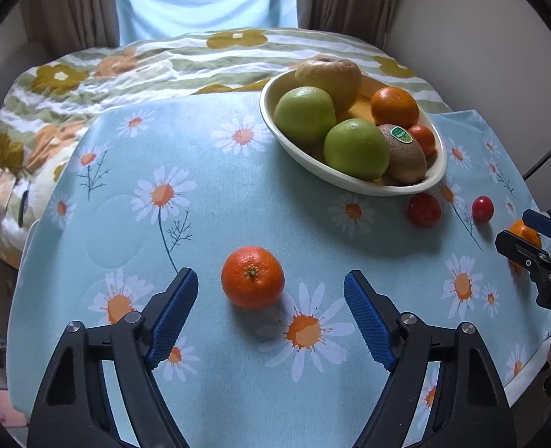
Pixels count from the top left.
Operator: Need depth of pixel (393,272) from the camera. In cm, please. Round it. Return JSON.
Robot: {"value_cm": 16}
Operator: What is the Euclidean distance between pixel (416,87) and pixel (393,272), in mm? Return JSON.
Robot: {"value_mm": 833}
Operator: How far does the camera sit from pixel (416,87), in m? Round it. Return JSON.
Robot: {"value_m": 0.62}
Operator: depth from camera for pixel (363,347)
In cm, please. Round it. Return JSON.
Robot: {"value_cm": 13}
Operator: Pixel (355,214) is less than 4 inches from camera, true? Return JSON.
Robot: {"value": false}
